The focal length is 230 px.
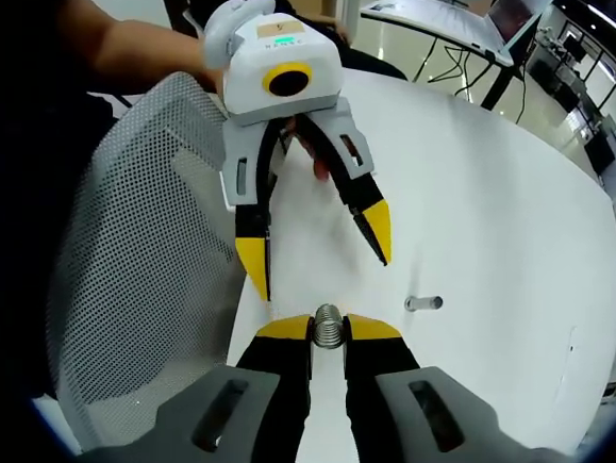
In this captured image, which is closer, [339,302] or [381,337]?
[381,337]

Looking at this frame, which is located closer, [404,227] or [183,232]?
[183,232]

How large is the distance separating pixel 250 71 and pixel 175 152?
122 mm

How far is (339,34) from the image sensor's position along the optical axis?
2.361ft

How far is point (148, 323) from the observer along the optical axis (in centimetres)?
17.0

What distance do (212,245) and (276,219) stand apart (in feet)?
0.27

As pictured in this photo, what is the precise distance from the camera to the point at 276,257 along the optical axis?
0.789 feet

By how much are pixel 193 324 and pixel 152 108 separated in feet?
0.75

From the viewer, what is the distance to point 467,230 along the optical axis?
237 mm

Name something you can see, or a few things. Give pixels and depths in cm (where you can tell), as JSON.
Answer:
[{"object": "spring", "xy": [329, 327], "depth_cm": 10.7}, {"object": "mesh chair", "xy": [131, 244]}, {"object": "pin", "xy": [422, 302], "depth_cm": 17.7}]

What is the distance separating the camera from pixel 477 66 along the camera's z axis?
1.42 meters

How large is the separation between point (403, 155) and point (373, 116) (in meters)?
0.08

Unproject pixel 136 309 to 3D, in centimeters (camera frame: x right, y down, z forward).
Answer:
(-16.4, 7.6, 15.9)

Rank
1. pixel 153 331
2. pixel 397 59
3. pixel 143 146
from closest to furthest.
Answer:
pixel 143 146 < pixel 153 331 < pixel 397 59

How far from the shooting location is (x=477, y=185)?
0.26m

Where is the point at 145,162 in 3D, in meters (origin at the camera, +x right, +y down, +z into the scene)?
(-0.137, -0.055, 0.145)

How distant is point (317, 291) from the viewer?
0.23 metres

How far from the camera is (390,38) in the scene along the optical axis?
158.1cm
